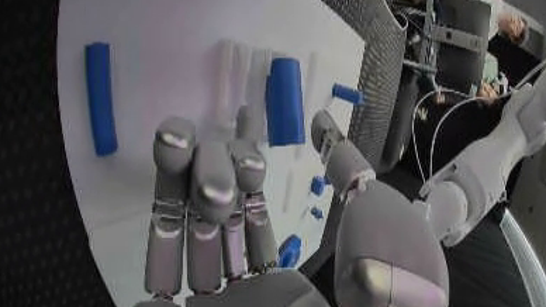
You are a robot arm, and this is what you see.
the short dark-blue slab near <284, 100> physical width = 0.029 m.
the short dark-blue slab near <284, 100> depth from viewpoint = 0.150 m.
